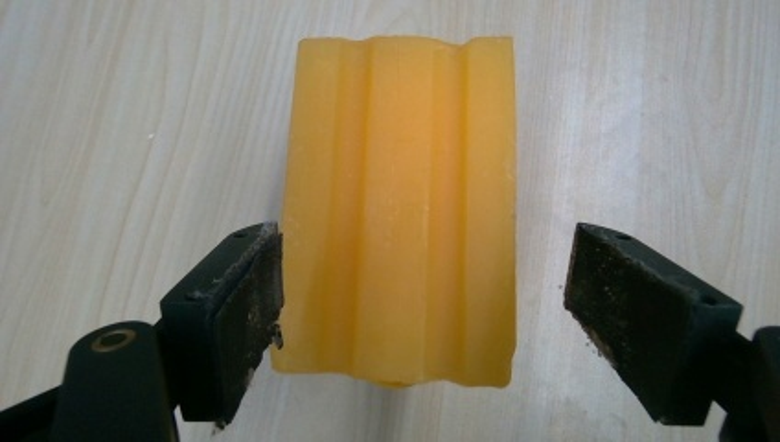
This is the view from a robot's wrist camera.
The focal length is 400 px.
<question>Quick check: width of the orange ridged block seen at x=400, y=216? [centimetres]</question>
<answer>Somewhere near 6.9 cm.</answer>
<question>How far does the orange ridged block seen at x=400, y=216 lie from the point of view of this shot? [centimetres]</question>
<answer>I'd say 11.9 cm.</answer>
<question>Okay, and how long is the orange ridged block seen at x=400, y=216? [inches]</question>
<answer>My estimate is 4.2 in.</answer>
